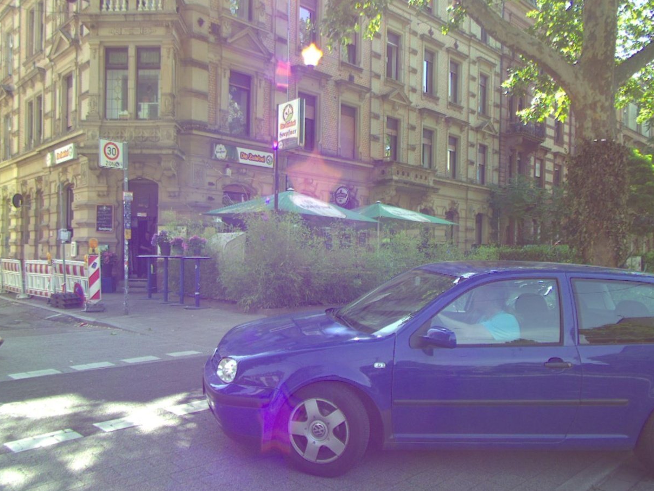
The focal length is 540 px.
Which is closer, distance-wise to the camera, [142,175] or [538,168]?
[142,175]

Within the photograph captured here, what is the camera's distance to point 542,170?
37576 millimetres

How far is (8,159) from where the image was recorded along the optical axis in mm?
22205

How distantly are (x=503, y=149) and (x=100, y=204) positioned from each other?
78.9 feet

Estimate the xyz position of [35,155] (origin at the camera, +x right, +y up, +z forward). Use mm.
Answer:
(-11657, 3487, 20355)

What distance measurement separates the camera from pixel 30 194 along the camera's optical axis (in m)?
21.0

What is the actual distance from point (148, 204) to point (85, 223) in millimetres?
2109

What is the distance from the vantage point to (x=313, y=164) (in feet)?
69.9

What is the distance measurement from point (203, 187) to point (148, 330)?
8.58 metres

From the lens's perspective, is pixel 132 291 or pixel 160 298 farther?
pixel 132 291

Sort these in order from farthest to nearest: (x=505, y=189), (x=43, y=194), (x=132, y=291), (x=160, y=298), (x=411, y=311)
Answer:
(x=505, y=189) > (x=43, y=194) > (x=132, y=291) > (x=160, y=298) > (x=411, y=311)

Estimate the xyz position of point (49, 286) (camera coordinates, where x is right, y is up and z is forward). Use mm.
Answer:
(-7475, -1057, 13695)

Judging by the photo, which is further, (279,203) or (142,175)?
(142,175)

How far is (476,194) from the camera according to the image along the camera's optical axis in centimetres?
3082

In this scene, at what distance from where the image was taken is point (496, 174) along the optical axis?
32.3 metres

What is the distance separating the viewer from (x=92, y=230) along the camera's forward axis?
16679mm

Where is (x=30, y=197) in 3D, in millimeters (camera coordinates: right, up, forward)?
(-12254, 1915, 20961)

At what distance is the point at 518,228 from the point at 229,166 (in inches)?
783

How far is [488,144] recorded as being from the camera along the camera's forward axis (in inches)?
1257

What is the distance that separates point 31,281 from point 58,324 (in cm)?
502

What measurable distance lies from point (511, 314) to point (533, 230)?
112ft

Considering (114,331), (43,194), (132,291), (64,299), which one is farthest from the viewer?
(43,194)

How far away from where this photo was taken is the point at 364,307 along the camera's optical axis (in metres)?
4.46
